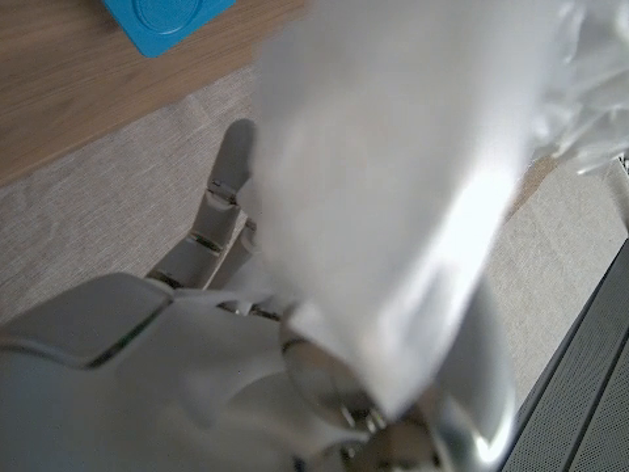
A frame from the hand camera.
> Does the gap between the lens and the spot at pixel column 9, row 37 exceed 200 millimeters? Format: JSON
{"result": true}
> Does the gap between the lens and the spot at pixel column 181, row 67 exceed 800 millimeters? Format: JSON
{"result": false}
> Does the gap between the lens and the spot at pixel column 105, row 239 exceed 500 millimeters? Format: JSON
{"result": false}
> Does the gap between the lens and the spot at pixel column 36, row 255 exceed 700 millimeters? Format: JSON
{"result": false}
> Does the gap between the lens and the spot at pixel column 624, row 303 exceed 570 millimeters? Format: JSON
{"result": true}
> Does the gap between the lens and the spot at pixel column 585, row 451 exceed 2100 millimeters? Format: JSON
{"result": false}
